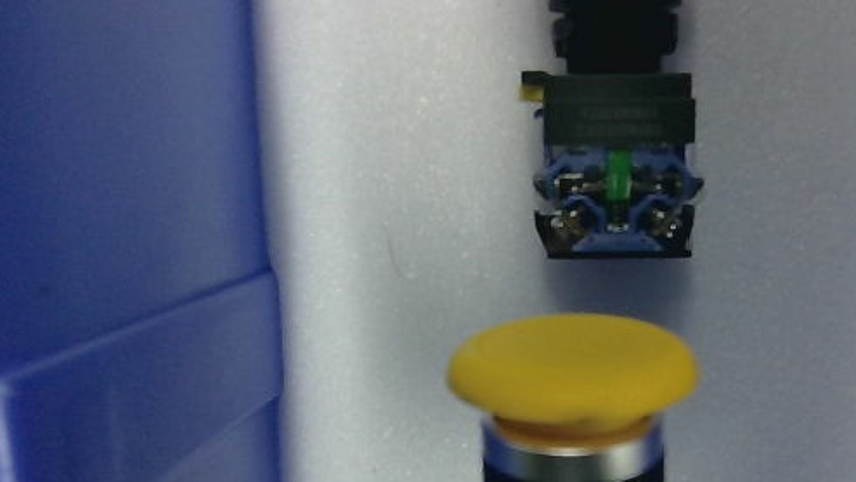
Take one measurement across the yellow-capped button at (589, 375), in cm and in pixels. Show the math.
Actual span: about 4.5 cm
Edges: (449, 375), (699, 375)
Span in the image = 699 - 449 = 250 px
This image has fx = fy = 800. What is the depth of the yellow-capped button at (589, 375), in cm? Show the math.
Distance = focal length * actual span / span in the image = 800 * 4.5 / 250 = 14.4 cm
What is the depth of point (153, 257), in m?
0.151
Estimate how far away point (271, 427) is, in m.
0.209
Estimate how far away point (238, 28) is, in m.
0.190
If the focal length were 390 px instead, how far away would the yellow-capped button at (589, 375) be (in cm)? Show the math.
Distance = focal length * actual span / span in the image = 390 * 4.5 / 250 = 7.0 cm
